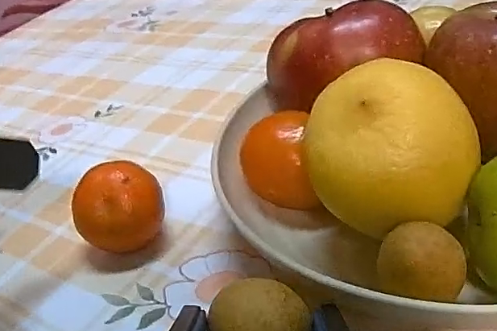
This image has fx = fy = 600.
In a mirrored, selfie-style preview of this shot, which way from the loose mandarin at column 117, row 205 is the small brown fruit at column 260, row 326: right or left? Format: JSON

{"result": "left"}

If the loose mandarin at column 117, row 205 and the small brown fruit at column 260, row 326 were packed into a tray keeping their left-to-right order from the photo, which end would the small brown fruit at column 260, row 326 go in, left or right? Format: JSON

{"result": "right"}

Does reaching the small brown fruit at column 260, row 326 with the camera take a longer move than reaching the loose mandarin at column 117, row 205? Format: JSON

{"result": "no"}

